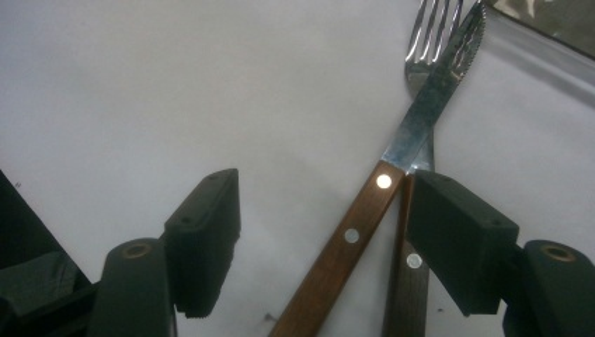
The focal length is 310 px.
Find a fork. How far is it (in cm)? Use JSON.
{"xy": [403, 323], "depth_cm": 11.6}
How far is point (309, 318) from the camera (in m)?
0.12
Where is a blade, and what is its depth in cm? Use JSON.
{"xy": [442, 80], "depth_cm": 15.0}
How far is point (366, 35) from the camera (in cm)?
17.1
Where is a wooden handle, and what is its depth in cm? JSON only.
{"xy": [309, 308], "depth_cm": 12.0}
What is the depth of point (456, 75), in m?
0.15
